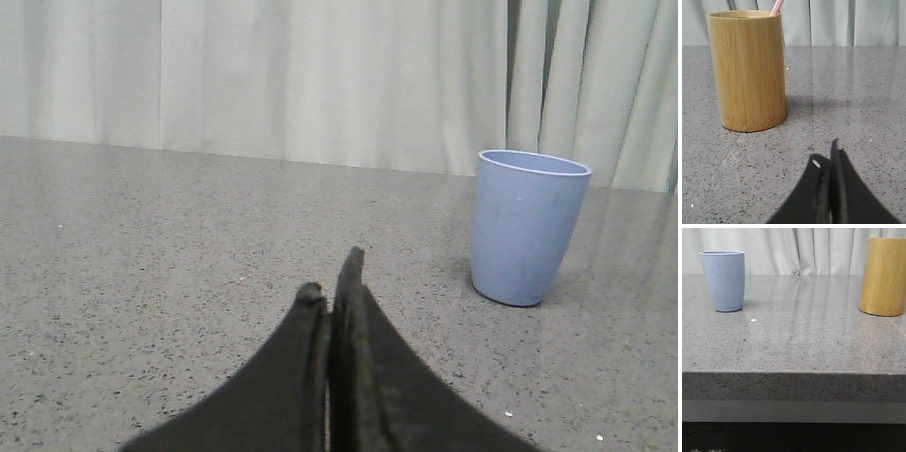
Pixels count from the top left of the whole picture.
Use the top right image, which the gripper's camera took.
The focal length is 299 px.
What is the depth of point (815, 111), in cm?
40.2
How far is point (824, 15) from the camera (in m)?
0.744
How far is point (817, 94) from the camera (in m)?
0.461
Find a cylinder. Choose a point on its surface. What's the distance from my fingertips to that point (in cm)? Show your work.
Where the fingertips would meet: at (830, 175), depth ≈ 11.7 cm
Cylinder: at (748, 70), depth ≈ 32.3 cm
Forward = object depth - fingertip depth = 32.3 - 11.7 = 20.6 cm
Right of the fingertips ≈ -8.3 cm
Down from the fingertips ≈ -5.7 cm
Distance = sqrt(forward^2 + right^2 + down^2) = sqrt(20.6^2 + (-8.3)^2 + (-5.7)^2) = 22.9 cm
